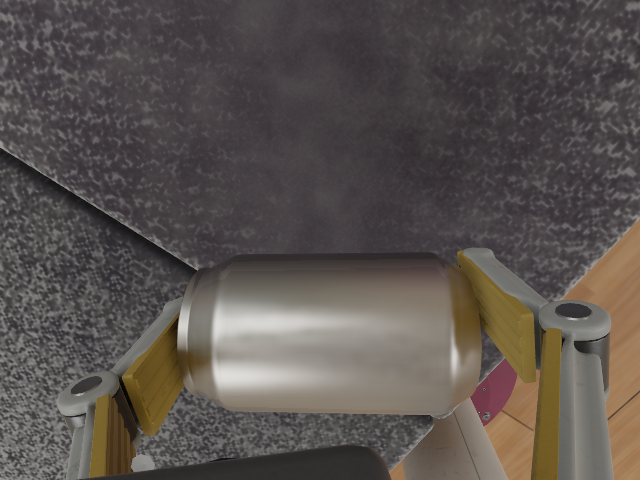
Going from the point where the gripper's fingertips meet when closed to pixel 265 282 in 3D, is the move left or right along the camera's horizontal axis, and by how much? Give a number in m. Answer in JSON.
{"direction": "left", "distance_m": 0.024}

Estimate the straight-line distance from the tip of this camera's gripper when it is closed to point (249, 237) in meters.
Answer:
0.139

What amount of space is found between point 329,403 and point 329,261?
0.053 metres

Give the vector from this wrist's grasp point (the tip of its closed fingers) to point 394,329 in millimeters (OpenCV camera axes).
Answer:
(23, 2, -31)

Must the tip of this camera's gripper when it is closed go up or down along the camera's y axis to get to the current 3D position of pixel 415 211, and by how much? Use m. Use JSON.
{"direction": "up", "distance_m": 0.049}

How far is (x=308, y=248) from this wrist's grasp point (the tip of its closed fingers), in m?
0.127

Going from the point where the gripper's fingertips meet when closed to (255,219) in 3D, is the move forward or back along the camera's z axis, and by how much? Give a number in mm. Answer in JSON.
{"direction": "forward", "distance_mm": 120}

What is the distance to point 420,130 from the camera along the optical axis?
10.51 inches

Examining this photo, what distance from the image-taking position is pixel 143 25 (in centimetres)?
25.6

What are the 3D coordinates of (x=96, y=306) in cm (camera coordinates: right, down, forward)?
(-17.9, 5.3, 32.2)

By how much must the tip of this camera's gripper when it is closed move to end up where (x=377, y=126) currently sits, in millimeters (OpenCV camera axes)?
(35, -104, 97)

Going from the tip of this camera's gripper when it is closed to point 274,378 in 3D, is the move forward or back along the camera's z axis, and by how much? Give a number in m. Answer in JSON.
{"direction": "back", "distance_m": 0.027}

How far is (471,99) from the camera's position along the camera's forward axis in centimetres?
26.0

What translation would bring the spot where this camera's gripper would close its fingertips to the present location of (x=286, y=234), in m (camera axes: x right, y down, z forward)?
(-0.028, -0.033, 0.122)

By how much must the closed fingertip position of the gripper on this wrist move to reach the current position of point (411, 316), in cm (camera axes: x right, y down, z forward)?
(2.9, -0.2, -3.0)

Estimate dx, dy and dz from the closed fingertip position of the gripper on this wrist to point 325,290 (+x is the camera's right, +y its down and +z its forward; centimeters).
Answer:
(-0.1, -1.0, -2.3)

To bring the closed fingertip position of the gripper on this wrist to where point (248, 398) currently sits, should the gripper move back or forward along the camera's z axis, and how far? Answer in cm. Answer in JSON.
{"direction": "back", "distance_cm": 2.1}

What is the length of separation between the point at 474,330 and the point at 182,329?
10.7cm

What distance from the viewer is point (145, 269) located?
0.310m

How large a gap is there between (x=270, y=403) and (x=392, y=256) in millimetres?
74
